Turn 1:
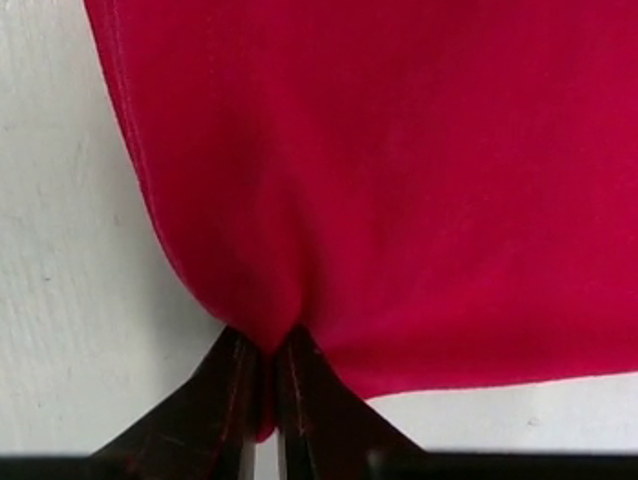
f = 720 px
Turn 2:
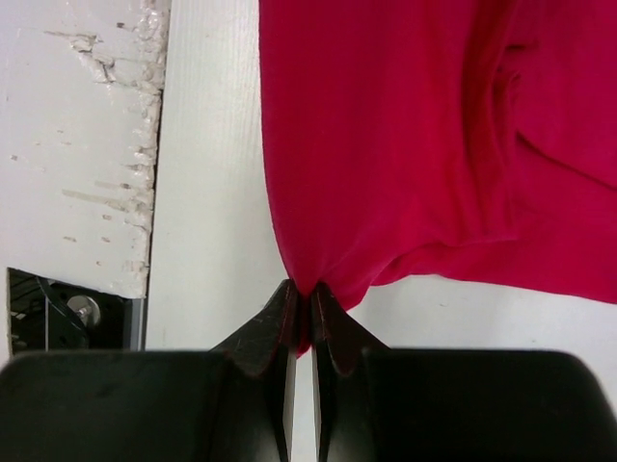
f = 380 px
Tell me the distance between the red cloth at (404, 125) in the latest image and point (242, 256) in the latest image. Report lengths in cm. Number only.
14.7
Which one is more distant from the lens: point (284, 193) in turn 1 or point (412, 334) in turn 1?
point (412, 334) in turn 1
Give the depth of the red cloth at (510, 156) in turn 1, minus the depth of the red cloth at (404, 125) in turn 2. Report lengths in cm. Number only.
-7.8
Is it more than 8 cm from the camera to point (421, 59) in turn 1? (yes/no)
yes
